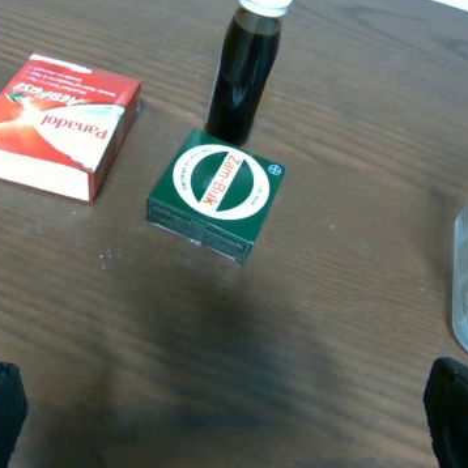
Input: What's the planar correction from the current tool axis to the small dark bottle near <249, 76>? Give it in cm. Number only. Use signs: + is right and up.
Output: (2.0, 4.5)
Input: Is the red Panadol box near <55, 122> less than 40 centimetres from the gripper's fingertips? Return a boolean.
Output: True
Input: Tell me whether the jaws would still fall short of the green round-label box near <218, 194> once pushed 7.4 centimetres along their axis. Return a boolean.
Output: True
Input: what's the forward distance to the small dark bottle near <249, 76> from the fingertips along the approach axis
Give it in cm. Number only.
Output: 19.5
